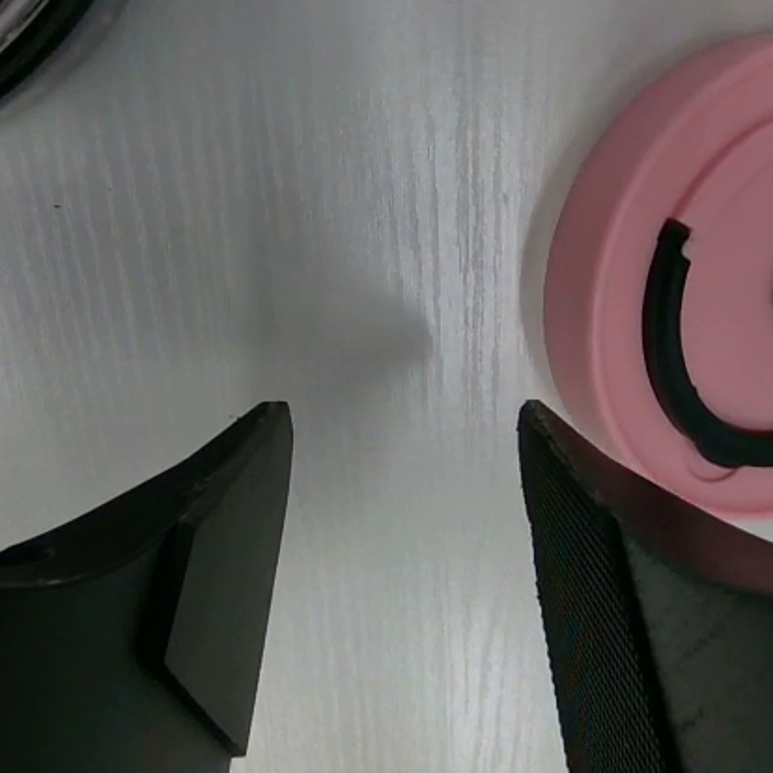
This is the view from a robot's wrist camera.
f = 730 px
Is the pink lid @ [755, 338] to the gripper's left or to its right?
Right.

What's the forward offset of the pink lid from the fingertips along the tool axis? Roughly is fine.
3 centimetres.

